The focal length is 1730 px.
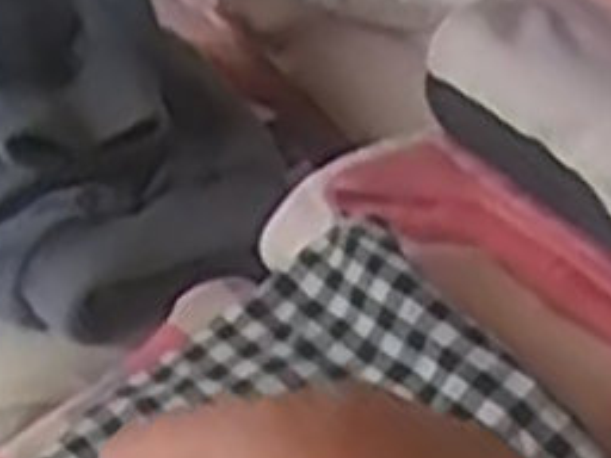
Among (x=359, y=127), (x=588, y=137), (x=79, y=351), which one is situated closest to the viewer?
(x=588, y=137)

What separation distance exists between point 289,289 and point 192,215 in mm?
155

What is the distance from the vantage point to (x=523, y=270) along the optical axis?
0.696m

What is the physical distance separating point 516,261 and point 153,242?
0.204 metres

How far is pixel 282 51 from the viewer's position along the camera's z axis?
40.94 inches

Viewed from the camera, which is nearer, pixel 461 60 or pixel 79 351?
pixel 461 60

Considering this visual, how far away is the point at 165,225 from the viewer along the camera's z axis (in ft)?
2.724

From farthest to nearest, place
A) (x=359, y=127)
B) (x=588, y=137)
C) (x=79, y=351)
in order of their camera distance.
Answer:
(x=359, y=127)
(x=79, y=351)
(x=588, y=137)

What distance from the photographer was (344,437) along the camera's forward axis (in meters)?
0.362

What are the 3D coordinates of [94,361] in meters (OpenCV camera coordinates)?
(-0.099, 0.062, 0.832)

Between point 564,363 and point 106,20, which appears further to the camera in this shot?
point 106,20

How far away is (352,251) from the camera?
2.229 feet

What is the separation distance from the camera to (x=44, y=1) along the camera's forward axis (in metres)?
0.898

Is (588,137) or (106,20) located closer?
(588,137)

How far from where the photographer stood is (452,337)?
0.637 m

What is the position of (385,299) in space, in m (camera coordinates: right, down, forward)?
(0.030, 0.027, 0.659)

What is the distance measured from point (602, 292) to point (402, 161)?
11.4cm

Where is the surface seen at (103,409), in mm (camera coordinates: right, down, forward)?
(-76, 68, 670)

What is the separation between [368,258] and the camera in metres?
0.671

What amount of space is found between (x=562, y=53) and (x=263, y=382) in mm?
171

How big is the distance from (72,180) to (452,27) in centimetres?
22.5

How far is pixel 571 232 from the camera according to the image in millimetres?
693
